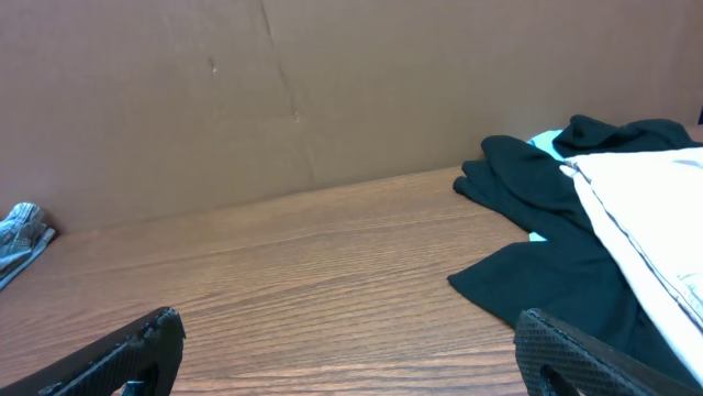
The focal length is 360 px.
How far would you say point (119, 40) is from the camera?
0.528 metres

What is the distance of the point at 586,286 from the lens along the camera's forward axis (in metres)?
0.304

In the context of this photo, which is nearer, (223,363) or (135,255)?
(223,363)

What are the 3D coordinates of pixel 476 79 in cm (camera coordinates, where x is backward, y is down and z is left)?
(-56.2, -18.5, -20.2)

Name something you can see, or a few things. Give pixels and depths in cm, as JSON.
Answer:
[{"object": "brown cardboard wall", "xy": [276, 100], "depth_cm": 57.6}]

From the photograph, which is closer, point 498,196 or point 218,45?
point 498,196

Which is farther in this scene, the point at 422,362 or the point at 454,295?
the point at 454,295

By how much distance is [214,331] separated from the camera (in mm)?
374

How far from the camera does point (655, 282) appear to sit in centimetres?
26.7

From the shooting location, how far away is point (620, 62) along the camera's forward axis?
548 millimetres

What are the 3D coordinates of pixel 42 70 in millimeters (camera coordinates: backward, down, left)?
(-549, -195, 476)

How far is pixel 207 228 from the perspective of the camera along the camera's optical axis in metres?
0.604

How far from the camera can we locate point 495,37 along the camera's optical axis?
531mm

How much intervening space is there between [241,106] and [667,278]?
0.560 m

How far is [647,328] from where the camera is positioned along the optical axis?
9.94 inches

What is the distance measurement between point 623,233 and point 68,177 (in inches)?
32.74

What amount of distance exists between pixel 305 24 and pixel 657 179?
476 mm

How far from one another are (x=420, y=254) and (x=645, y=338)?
0.214 meters
